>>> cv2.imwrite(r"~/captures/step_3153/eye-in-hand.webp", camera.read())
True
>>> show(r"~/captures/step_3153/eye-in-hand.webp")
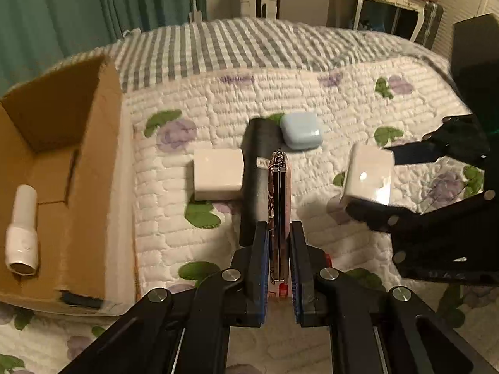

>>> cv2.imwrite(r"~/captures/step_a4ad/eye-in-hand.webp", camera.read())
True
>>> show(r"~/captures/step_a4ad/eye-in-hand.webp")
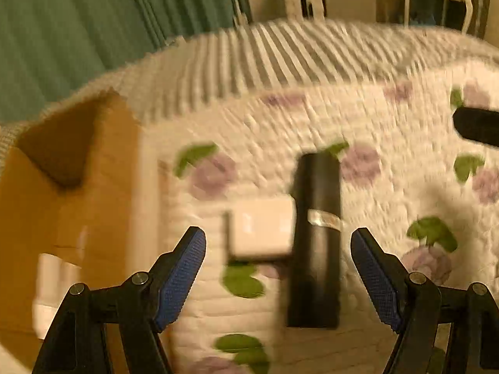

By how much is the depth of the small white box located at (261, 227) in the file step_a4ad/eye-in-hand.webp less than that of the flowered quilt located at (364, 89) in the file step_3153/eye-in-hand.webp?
14.0 cm
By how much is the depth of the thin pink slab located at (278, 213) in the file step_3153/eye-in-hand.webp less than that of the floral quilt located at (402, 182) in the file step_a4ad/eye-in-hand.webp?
10.1 cm
